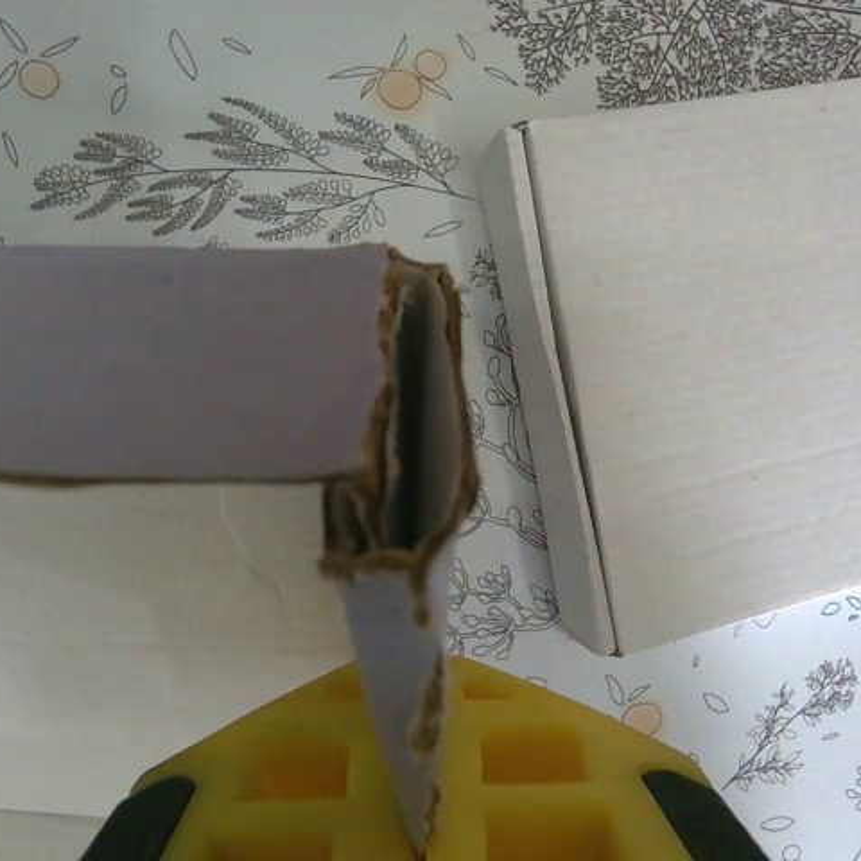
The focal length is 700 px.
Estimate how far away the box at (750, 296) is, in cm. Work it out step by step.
Real size ≈ 12.7 cm
Edge pixels: (725, 98), (790, 603)
Size in pixels = √((790 − 725)² + (603 − 98)²) = 509 px
Distance from the camera = focal length × real size ÷ size in pixels = 700 × 12.7 ÷ 509 = 17.5 cm
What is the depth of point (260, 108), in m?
0.18
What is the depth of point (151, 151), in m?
0.17
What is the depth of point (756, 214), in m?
0.17
